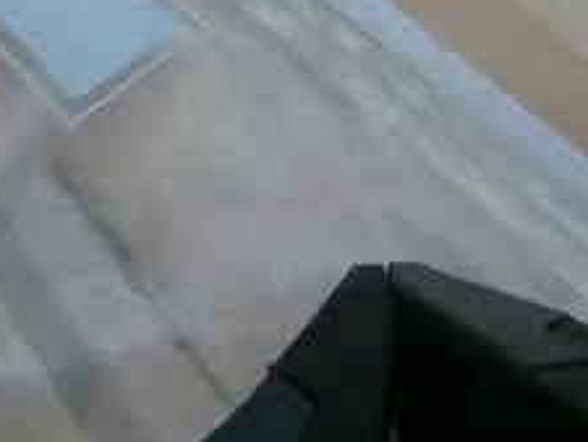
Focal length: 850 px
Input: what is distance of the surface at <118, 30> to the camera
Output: 137 mm
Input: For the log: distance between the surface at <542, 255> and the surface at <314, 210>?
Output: 31 mm
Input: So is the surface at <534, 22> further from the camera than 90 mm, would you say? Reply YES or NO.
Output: YES
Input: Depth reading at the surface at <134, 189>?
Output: 126 mm
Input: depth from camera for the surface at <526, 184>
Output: 116 mm
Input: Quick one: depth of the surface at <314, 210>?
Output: 120 mm
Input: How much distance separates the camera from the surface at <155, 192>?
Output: 126 mm
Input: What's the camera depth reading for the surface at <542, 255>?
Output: 112 mm
